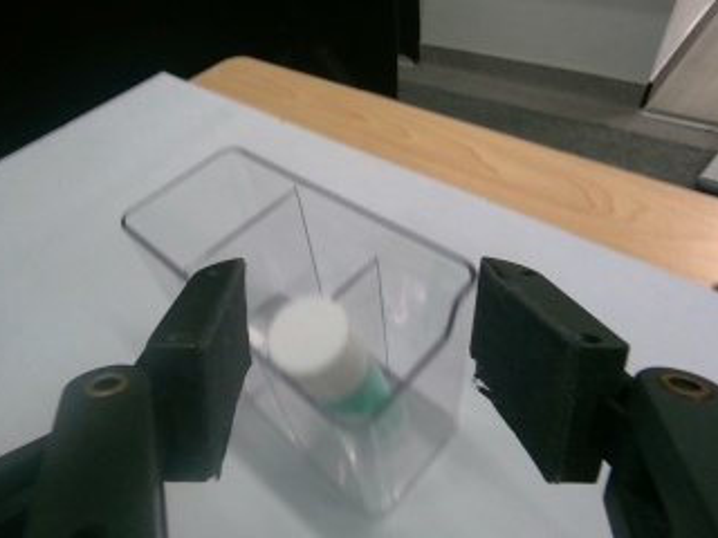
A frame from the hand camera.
Estimate, in the real 3D scene, the distance from the box at 180,187 to pixel 620,39. Report lengths in centimetres. 159.6 cm
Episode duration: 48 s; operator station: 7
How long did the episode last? 48 s
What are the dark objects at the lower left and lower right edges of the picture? They are the two dark fingers of a gripper.
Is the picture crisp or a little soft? It is a little soft and blurry.
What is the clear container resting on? A white surface
